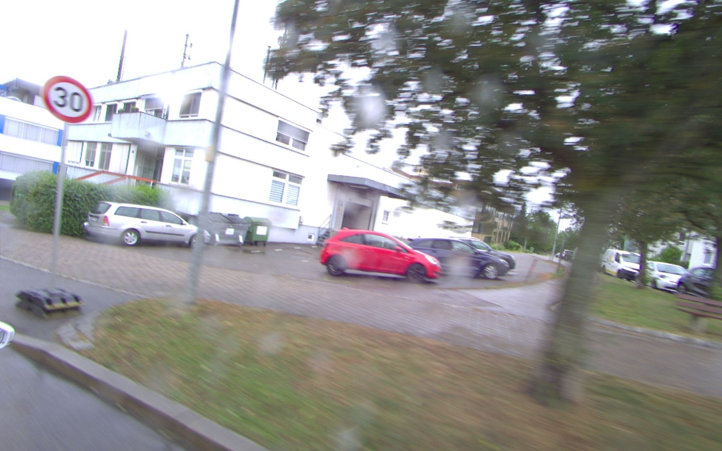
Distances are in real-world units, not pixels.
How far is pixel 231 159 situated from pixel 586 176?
18458 mm

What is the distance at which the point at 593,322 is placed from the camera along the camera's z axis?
3.33 meters

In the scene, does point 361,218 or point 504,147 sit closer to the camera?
point 504,147

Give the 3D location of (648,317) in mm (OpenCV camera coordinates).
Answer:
(6799, 1859, 8811)

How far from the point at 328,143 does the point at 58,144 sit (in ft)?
150

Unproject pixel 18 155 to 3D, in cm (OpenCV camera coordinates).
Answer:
(-3305, -737, 3560)

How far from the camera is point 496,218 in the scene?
4905 millimetres

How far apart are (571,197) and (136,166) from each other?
25161 mm

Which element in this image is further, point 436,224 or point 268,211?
point 268,211

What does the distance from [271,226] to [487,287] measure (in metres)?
12.6

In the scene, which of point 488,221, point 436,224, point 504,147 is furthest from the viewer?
point 436,224

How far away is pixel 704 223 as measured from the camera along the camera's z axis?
976 centimetres

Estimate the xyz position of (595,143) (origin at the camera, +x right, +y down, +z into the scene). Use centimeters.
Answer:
(186, -71, 298)

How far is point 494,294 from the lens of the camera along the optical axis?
1070 centimetres

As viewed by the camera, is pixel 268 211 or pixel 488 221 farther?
pixel 268 211

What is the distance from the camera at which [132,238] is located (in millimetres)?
13395

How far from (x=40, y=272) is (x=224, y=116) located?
5.04 meters

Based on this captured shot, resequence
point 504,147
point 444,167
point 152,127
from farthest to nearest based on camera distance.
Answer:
point 152,127
point 444,167
point 504,147

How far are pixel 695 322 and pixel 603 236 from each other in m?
7.05

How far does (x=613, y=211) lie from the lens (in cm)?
327

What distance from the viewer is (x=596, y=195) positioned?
3.34m

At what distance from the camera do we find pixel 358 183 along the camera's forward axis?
932 inches

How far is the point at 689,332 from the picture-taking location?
7703mm
